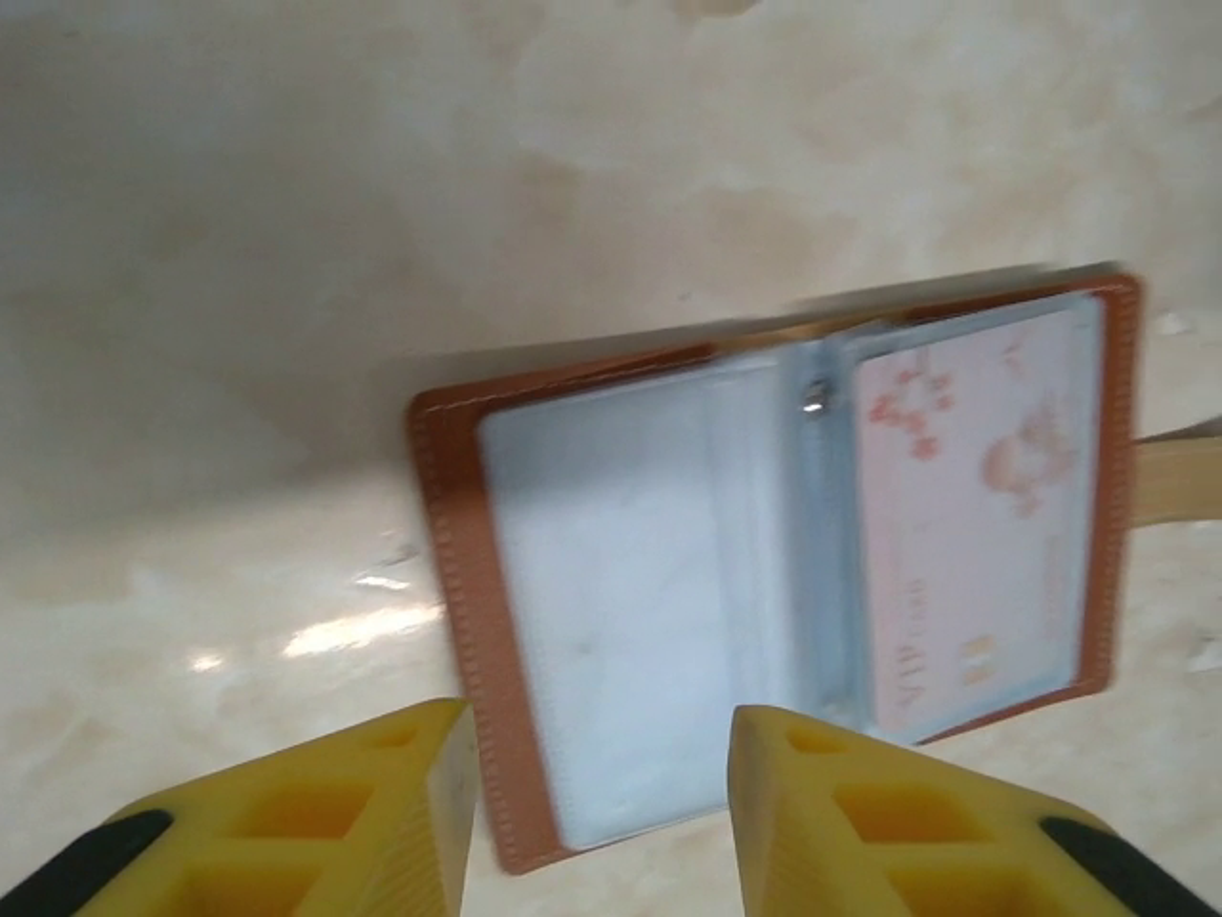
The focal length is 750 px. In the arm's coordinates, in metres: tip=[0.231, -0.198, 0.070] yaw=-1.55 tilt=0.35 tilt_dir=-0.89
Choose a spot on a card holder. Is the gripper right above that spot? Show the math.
Card holder: at (652, 520)
Where the gripper would land: (533, 591)
Error right in the picture ≈ 0.022 m
Error up in the picture ≈ 0.013 m
Picture right, in the arm's axes = (cos(yaw), sin(yaw)) = (cos(-1.55), sin(-1.55)) = (0.021, -1.000)
Picture up, in the arm's axes = (-sin(yaw), cos(yaw)) = (1.000, 0.021)
Move = error right * picture right + error up * picture up = 0.022 * (0.021, -1.000) + 0.013 * (1.000, 0.021) = (0.013, -0.022) m
Goal = tip + move = (0.231, -0.198) + (0.013, -0.022) = (0.244, -0.220) m
Distance to move = sqrt(0.013^2 + (-0.022)^2) = 0.026 m
Lined up (within 0.02 m)? 0.026 >= 0.02, so no
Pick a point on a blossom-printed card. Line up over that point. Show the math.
Blossom-printed card: at (974, 421)
Where the gripper would land: (533, 591)
Error right in the picture ≈ 0.091 m
Error up in the picture ≈ 0.028 m
Picture right, in the arm's axes = (cos(yaw), sin(yaw)) = (cos(-1.55), sin(-1.55)) = (0.021, -1.000)
Picture up, in the arm's axes = (-sin(yaw), cos(yaw)) = (1.000, 0.021)
Move = error right * picture right + error up * picture up = 0.091 * (0.021, -1.000) + 0.028 * (1.000, 0.021) = (0.030, -0.090) m
Goal = tip + move = (0.231, -0.198) + (0.030, -0.090) = (0.261, -0.288) m
Distance to move = sqrt(0.030^2 + (-0.090)^2) = 0.095 m
Lined up to begin with (within 0.02 m)? 0.095 >= 0.02, so no
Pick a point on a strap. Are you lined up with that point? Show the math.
Strap: at (1180, 459)
Where the gripper would land: (533, 591)
Error right in the picture ≈ 0.161 m
Error up in the picture ≈ 0.014 m
Picture right, in the arm's axes = (cos(yaw), sin(yaw)) = (cos(-1.55), sin(-1.55)) = (0.021, -1.000)
Picture up, in the arm's axes = (-sin(yaw), cos(yaw)) = (1.000, 0.021)
Move = error right * picture right + error up * picture up = 0.161 * (0.021, -1.000) + 0.014 * (1.000, 0.021) = (0.017, -0.161) m
Goal = tip + move = (0.231, -0.198) + (0.017, -0.161) = (0.248, -0.359) m
Distance to move = sqrt(0.017^2 + (-0.161)^2) = 0.162 m
Lined up (within 0.02 m)? 0.162 >= 0.02, so no
